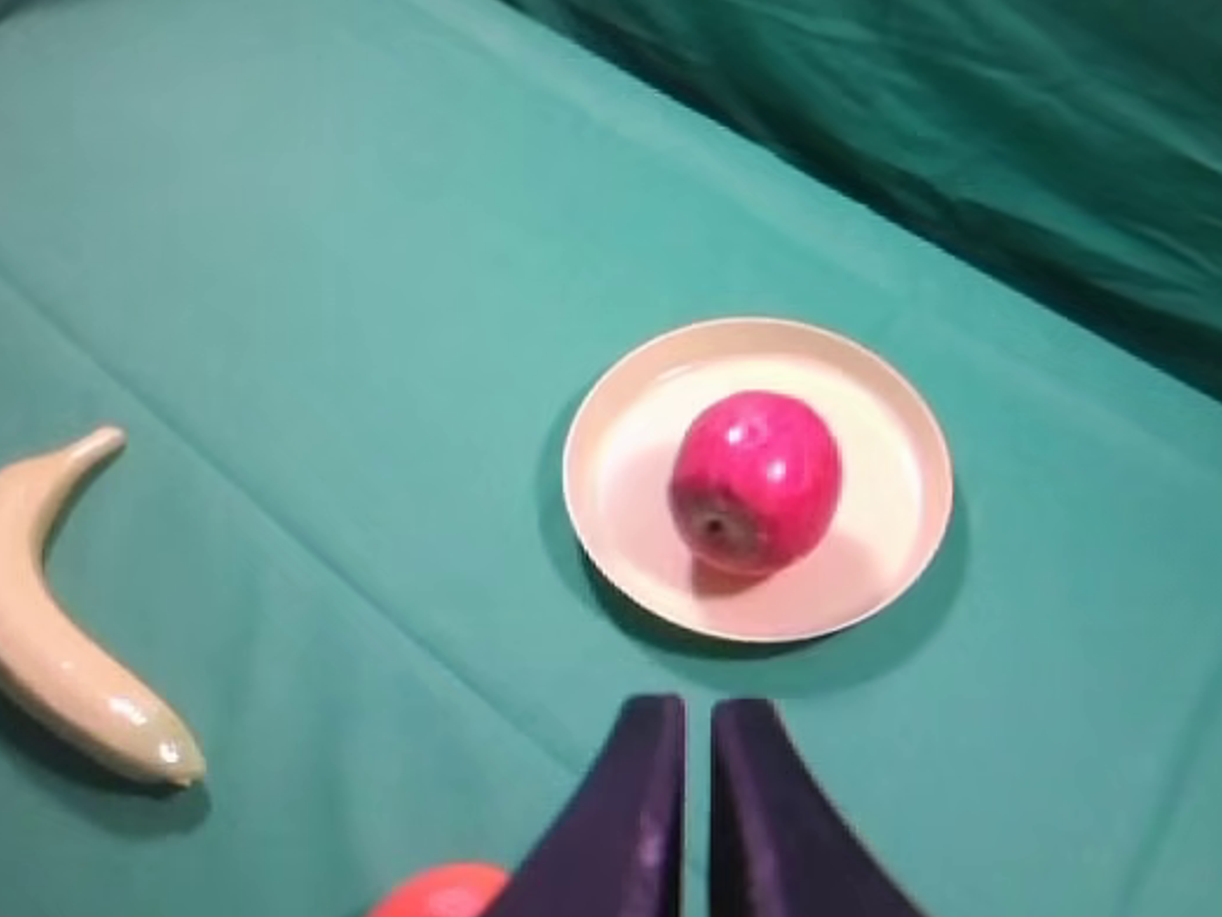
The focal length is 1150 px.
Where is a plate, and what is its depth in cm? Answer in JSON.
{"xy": [641, 404], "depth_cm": 58.5}
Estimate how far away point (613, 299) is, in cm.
63.2
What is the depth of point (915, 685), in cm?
50.6
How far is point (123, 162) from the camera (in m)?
0.690
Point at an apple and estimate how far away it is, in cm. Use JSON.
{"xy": [756, 474], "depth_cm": 47.7}
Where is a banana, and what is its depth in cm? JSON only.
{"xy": [38, 655], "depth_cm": 47.4}
